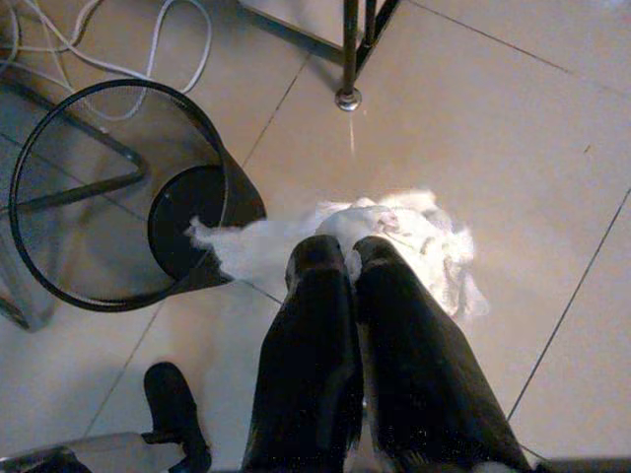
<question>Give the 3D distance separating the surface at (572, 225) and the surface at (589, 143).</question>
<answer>0.143 m.</answer>
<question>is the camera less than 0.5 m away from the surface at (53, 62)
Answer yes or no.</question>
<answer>No.</answer>
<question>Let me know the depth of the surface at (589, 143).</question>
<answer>0.657 m.</answer>
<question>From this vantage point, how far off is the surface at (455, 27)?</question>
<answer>0.705 m.</answer>
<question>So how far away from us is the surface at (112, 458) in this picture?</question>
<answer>0.414 m.</answer>
